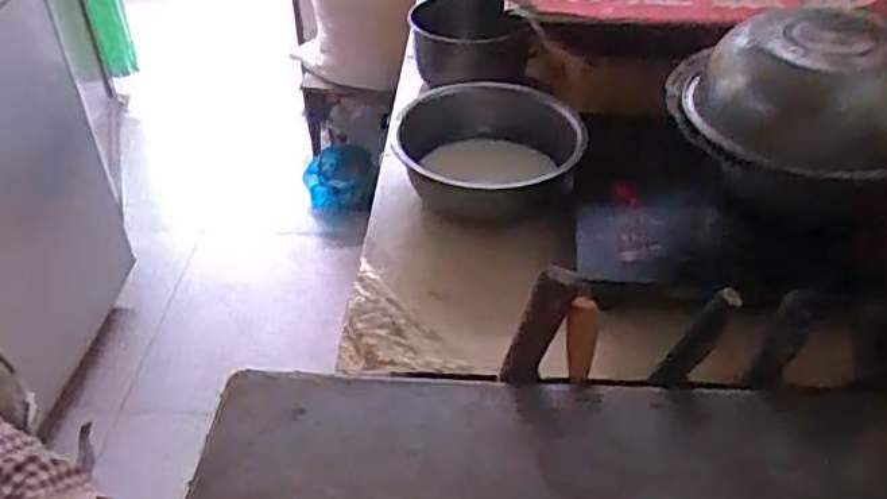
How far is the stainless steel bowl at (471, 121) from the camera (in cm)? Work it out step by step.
Edges: (389, 142), (588, 142)
Real size ≈ 21.8 cm
Apparent size = 588 − 389 = 199 px
Focal length ≈ 790 px
Distance = focal length × real size ÷ apparent size = 790 × 21.8 ÷ 199 = 86.5 cm
